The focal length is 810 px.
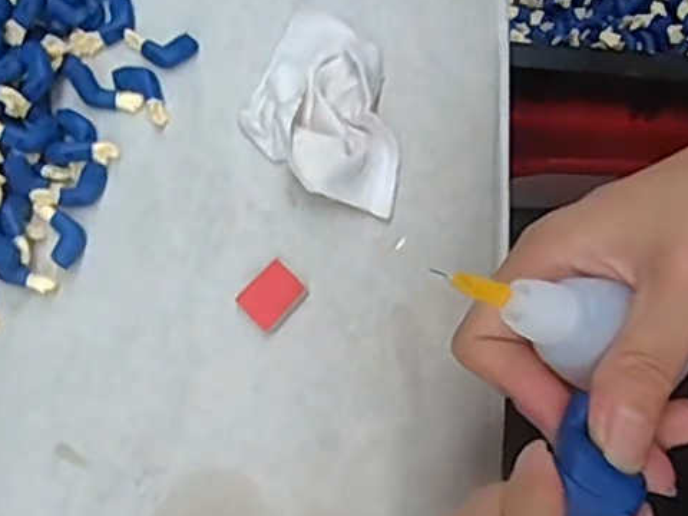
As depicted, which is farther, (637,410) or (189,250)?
(189,250)

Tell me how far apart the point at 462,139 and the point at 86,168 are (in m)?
0.145

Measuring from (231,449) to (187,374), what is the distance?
0.105ft

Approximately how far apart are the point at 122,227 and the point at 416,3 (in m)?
0.146

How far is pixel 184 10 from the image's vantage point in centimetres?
32.8

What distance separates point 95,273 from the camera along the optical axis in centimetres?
30.8

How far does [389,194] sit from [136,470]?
13.7 centimetres

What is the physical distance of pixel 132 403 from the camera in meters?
0.299

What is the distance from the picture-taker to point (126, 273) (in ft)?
1.012

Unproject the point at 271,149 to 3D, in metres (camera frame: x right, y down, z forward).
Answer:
(-0.028, -0.042, 0.312)

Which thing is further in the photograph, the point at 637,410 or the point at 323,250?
the point at 323,250

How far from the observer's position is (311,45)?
0.320 metres

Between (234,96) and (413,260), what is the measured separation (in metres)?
0.096

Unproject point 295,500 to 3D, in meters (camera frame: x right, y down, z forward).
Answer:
(-0.017, 0.087, 0.291)

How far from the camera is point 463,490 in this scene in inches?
11.31

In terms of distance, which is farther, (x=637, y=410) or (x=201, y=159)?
(x=201, y=159)

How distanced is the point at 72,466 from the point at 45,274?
0.234ft

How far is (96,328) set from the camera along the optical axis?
1.001 feet

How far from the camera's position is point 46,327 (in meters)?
0.306

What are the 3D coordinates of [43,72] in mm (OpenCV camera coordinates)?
(-113, -70, 305)

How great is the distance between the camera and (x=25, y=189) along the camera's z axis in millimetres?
303
